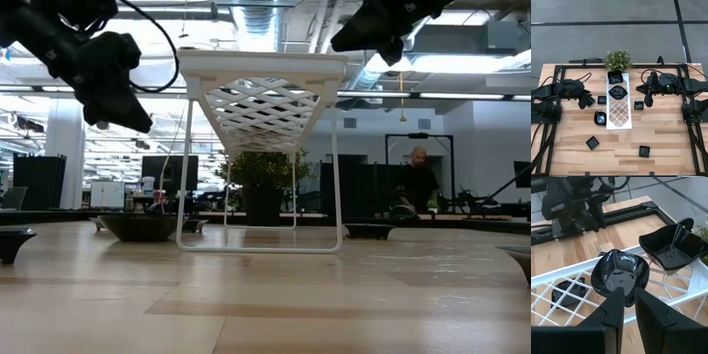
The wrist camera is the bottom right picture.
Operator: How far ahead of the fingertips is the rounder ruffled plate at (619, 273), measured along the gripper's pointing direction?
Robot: 12.5 centimetres
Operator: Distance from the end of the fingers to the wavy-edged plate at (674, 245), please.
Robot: 20.4 centimetres
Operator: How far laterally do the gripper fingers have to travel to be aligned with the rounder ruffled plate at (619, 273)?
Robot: 0.6 centimetres to the left
